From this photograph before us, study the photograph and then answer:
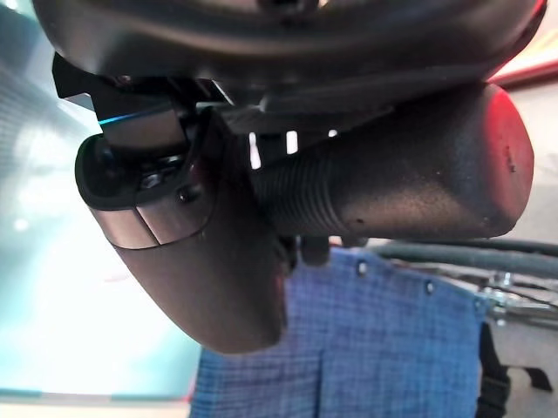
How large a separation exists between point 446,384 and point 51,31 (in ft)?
1.36

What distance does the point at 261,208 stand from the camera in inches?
3.12

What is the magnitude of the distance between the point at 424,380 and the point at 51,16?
0.36m

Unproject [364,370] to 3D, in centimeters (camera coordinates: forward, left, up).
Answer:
(22.9, -7.4, -13.2)

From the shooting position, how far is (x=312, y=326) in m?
0.21

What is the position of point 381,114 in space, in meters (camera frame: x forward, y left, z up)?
(0.062, -0.024, 0.025)

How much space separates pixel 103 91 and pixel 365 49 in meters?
0.05

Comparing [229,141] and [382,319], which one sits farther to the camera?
[382,319]

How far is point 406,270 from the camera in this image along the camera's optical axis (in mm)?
287

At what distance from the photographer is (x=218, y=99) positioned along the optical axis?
6.1 cm

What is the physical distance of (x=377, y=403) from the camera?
23.5 centimetres

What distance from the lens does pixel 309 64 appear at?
46mm

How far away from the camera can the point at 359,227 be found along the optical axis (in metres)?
0.07

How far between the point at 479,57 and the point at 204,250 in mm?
67

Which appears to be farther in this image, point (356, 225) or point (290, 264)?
point (290, 264)

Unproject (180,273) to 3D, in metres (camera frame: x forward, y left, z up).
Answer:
(0.068, 0.025, -0.014)

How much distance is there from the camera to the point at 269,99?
2.19 inches

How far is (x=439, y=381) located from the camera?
0.29 metres

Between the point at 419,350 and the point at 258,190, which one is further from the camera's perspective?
the point at 419,350

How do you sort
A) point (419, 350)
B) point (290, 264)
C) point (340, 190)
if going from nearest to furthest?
point (340, 190), point (290, 264), point (419, 350)

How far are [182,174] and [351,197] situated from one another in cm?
3.9

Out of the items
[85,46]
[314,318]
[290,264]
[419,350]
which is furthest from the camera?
[419,350]

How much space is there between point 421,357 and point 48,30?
1.154ft
